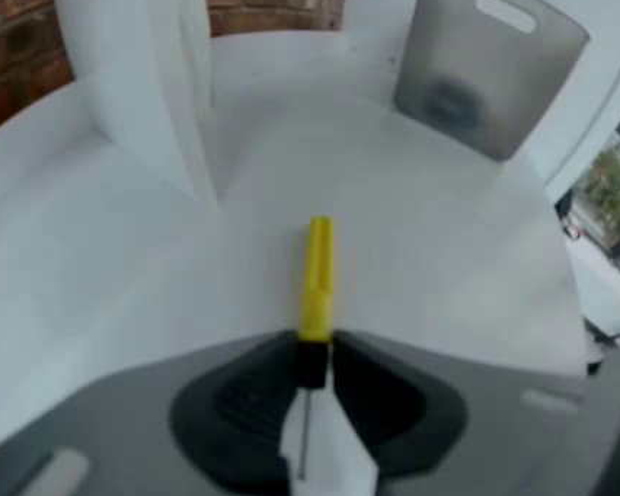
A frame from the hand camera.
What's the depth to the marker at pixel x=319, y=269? about 123 millimetres
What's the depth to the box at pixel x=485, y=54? about 170 millimetres
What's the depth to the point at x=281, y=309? about 122 millimetres
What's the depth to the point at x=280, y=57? about 361 millimetres
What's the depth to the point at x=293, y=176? about 184 millimetres
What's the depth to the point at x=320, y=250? about 127 millimetres
